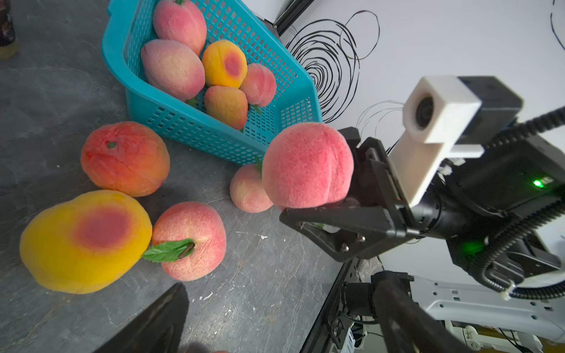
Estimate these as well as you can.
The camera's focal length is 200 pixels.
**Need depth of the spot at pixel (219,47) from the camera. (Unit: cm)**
Approximately 31.3 cm.

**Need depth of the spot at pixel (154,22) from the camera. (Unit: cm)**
Approximately 27.8 cm.

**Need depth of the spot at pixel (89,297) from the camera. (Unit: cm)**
Approximately 17.9 cm.

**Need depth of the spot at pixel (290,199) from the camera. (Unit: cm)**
Approximately 14.4 cm.

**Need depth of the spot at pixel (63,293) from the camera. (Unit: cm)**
Approximately 16.9 cm.

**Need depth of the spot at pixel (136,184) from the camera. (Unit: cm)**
Approximately 19.0 cm.

